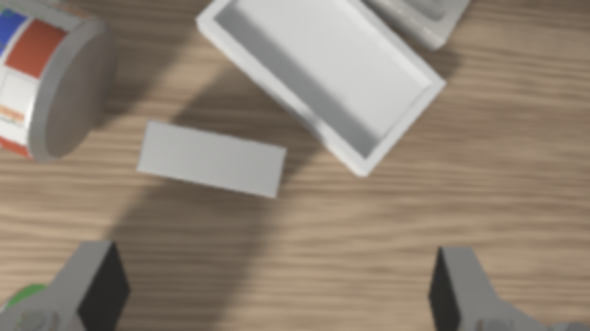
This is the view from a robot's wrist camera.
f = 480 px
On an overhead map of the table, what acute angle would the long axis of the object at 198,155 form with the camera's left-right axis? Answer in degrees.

11

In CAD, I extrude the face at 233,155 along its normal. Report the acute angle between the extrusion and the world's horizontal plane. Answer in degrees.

90

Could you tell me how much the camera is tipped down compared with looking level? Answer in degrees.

83

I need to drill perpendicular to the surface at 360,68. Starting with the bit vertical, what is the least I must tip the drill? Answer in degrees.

0

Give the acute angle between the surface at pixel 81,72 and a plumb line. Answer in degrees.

0

